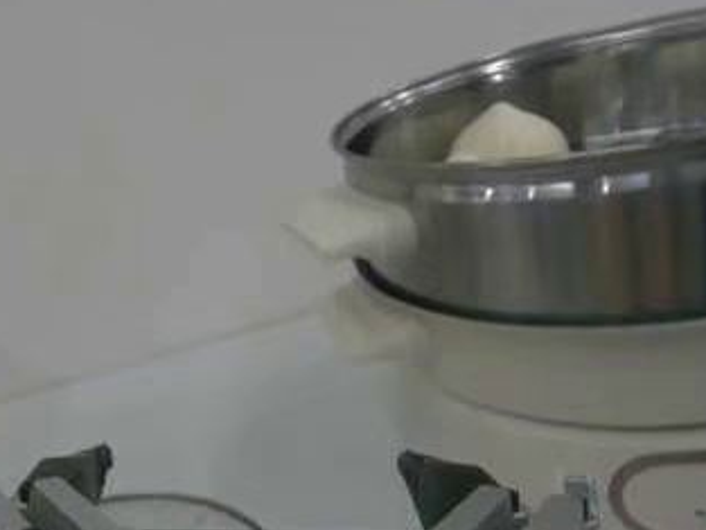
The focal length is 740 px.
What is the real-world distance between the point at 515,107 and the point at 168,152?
11.92 inches

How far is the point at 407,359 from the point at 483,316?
5.8 cm

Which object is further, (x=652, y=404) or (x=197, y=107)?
(x=197, y=107)

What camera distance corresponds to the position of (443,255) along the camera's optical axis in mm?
357

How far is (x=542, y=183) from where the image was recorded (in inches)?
12.45

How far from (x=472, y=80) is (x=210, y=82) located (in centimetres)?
23.9

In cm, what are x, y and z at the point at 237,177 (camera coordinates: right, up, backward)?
(-10.7, 8.1, -68.1)

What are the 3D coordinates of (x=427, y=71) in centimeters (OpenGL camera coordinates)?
(6.4, 17.3, -68.8)

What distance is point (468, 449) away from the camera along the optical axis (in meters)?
0.412

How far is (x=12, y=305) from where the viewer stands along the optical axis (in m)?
0.676

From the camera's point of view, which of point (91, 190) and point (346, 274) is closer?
point (91, 190)

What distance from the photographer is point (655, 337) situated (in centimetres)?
32.8

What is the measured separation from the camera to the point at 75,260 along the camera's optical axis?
675 mm

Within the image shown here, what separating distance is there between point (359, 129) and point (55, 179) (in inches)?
12.77

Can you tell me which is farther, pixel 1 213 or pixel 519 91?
pixel 1 213

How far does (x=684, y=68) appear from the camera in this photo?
52.2 cm

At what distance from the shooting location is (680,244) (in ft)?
1.020

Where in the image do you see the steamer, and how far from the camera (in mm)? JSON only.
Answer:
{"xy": [680, 179], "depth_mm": 302}
